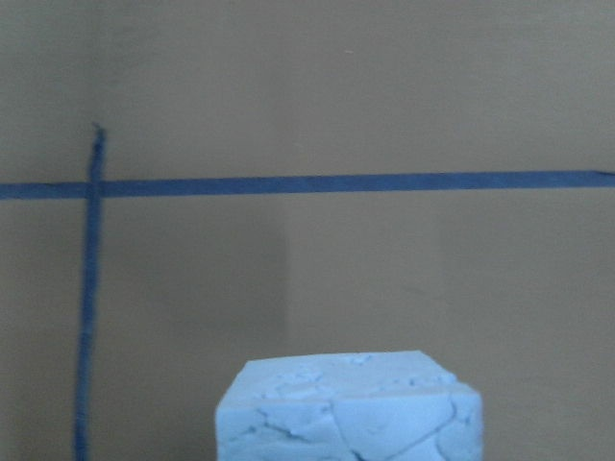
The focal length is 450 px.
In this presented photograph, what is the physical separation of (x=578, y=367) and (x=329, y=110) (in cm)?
19.4

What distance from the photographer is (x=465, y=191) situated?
0.244m

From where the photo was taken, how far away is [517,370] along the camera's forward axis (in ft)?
0.784

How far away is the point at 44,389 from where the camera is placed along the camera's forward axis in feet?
0.803

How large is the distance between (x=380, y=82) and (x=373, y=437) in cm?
18.9

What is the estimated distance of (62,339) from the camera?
0.811 ft

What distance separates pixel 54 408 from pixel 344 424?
0.196 m

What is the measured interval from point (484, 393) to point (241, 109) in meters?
0.203

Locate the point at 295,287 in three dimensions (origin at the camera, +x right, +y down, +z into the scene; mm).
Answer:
(-7, 30, 244)

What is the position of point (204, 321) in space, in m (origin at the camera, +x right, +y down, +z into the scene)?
(-0.057, 0.048, 0.245)

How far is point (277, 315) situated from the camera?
9.61 inches

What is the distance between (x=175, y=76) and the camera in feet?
0.826

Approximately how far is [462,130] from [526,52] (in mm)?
56

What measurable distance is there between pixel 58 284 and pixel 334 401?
192 millimetres

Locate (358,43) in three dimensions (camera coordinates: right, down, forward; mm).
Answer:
(28, -106, 249)

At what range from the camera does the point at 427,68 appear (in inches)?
9.76

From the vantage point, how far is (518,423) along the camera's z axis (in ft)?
0.780

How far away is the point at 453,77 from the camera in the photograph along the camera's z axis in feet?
0.811
